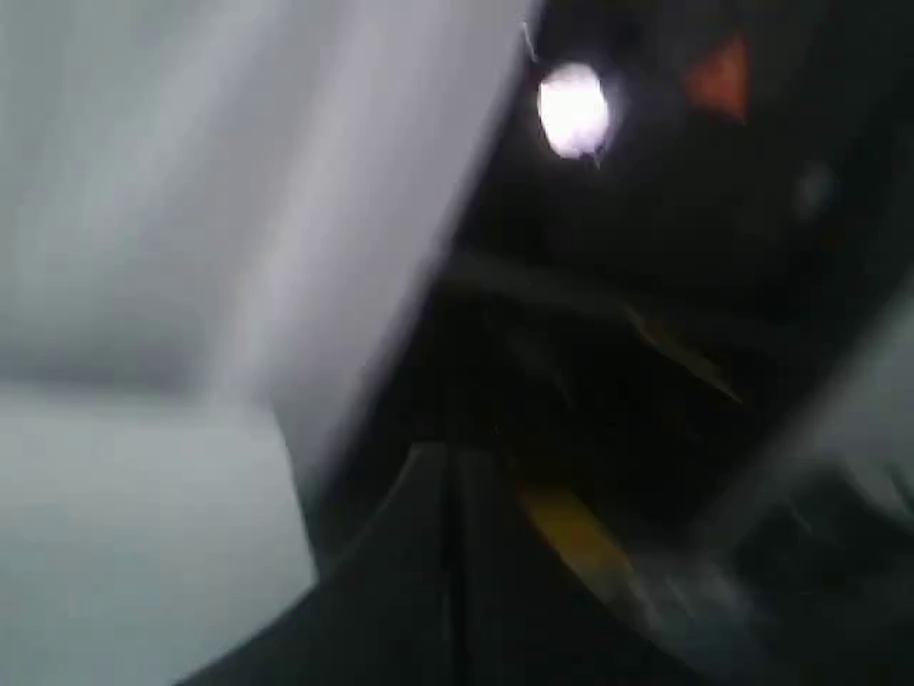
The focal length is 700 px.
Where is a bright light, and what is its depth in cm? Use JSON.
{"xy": [574, 107], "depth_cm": 129.7}
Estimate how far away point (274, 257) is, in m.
0.87
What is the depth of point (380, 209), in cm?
90.3
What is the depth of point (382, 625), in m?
0.07
